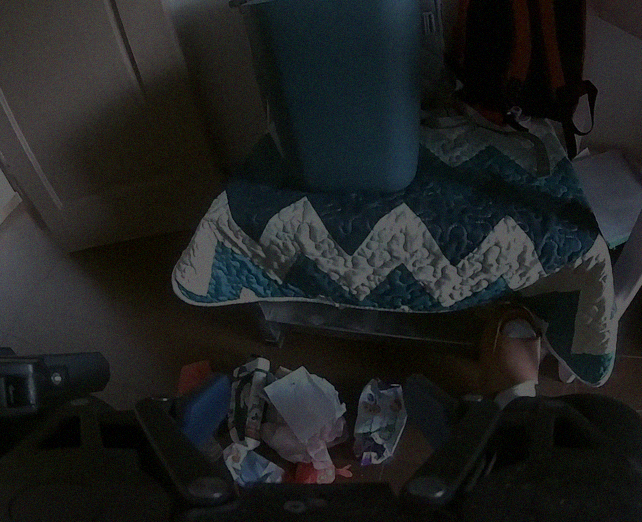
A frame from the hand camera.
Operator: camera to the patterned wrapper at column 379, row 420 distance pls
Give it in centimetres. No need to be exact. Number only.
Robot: 63
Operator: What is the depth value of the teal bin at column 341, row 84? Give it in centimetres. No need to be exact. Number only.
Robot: 41
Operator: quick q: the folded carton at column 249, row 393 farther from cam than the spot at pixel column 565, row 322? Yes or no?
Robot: yes
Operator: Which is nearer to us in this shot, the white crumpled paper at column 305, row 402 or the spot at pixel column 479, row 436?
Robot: spot at pixel column 479, row 436
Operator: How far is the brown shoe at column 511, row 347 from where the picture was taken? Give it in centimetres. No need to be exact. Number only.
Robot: 56
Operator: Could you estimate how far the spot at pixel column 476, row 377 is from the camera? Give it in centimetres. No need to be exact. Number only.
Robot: 69
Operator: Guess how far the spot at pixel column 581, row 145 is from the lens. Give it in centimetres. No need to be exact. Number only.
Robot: 71
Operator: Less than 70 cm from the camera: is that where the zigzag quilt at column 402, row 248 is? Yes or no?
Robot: yes
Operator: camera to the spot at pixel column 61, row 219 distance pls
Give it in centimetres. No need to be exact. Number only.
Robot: 113
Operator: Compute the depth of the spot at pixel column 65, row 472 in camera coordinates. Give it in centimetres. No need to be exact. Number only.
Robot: 5
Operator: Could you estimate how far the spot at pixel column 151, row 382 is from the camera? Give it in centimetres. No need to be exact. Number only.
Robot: 80
